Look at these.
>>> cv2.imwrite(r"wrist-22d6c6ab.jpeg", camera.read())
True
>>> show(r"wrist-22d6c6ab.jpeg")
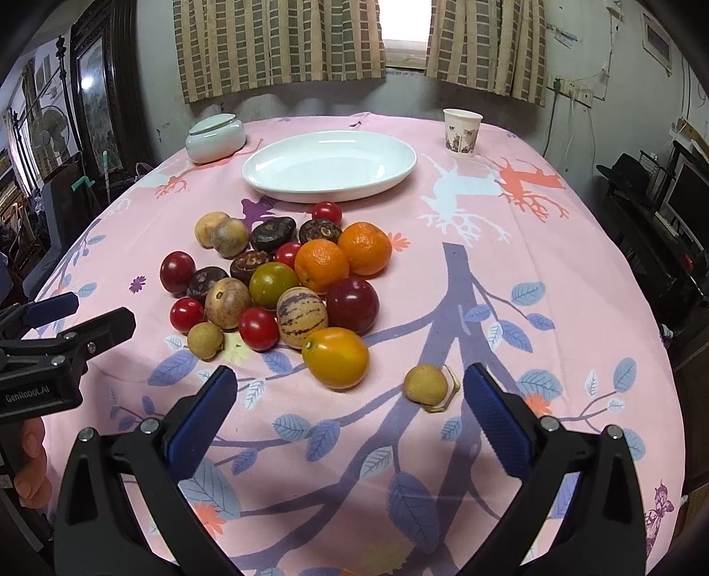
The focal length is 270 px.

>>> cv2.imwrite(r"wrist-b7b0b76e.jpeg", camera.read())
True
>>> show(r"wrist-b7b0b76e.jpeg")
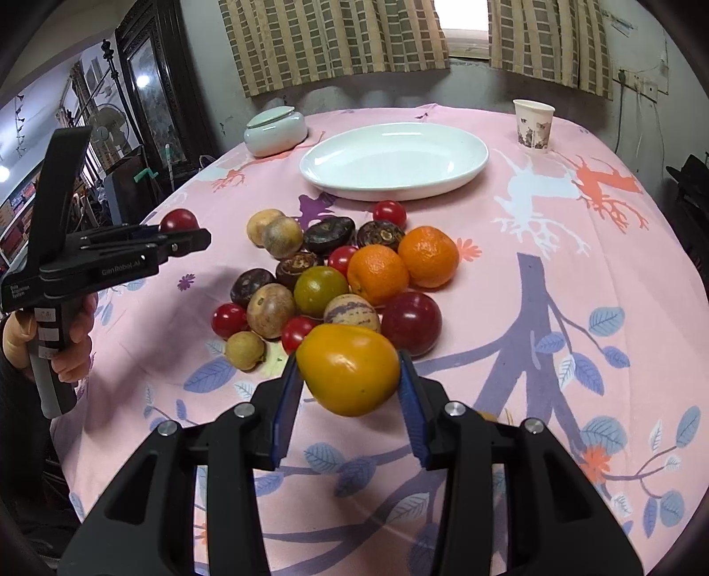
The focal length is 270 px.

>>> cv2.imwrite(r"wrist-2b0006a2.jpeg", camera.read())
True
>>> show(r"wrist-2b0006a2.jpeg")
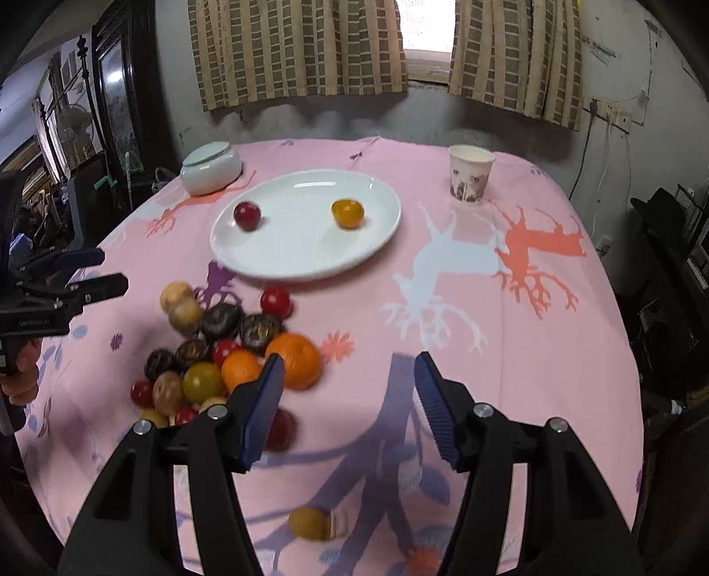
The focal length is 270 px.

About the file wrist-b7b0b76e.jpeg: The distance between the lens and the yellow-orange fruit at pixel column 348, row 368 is 98 millimetres.
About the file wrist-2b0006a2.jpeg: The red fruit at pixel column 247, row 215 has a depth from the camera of 347 millimetres.
